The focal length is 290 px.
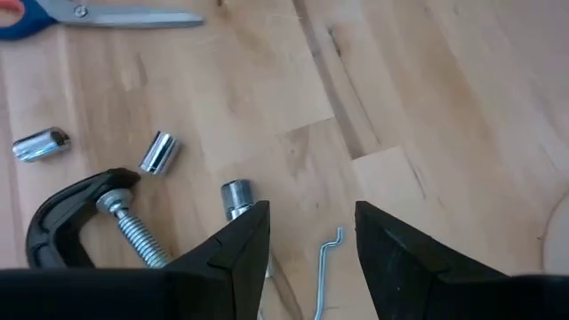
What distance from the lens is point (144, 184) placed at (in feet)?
0.618

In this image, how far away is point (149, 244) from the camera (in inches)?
6.55

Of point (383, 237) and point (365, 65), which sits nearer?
point (383, 237)

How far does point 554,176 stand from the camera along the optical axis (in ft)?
0.553

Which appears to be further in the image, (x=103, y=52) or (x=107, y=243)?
(x=103, y=52)

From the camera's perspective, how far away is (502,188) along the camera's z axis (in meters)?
0.170

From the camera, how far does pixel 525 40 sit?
186mm

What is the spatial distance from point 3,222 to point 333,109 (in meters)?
0.234

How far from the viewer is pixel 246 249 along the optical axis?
6.7 centimetres

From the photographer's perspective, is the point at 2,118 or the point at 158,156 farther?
the point at 2,118

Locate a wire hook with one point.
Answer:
(322,271)

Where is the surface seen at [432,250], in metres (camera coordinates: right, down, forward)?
(0.035, 0.021, 0.067)

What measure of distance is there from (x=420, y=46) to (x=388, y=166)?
8.5cm

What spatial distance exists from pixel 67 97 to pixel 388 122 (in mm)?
226

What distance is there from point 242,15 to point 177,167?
0.118 meters

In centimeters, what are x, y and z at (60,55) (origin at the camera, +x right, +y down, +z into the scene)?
(-16.8, -7.9, 21.3)

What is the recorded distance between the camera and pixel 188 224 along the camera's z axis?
18.1cm

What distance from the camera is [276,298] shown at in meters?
0.168
